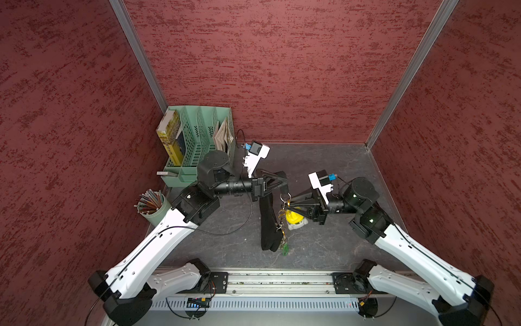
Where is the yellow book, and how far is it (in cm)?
(167, 131), 92.2 cm
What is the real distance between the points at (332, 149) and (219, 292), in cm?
94.6
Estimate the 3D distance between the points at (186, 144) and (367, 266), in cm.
99.0
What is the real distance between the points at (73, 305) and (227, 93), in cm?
95.4
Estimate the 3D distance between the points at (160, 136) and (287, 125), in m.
0.67
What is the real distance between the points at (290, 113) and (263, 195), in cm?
69.6
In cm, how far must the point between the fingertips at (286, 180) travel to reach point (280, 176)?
2.3
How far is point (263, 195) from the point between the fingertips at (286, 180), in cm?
7.7
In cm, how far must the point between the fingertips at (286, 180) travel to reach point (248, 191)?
10.9
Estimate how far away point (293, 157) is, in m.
1.18
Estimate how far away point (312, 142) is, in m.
1.27
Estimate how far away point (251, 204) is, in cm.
96.8
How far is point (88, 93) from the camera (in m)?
0.62
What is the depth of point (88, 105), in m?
0.62
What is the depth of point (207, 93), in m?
1.00
